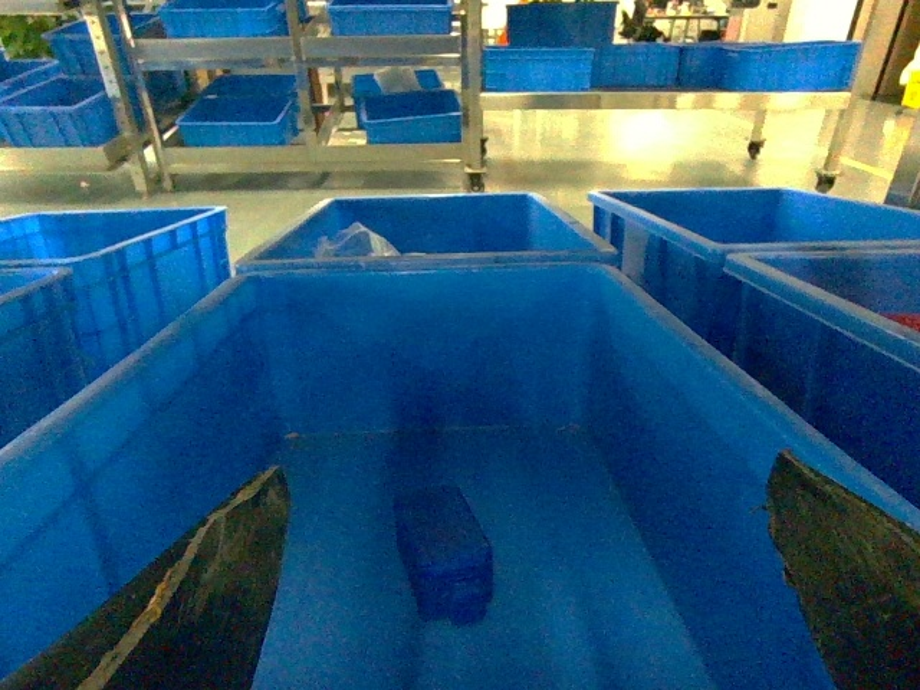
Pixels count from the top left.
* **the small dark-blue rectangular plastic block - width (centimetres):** 5.4
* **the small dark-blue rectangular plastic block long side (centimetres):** 8.5
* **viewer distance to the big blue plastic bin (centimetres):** 33.9
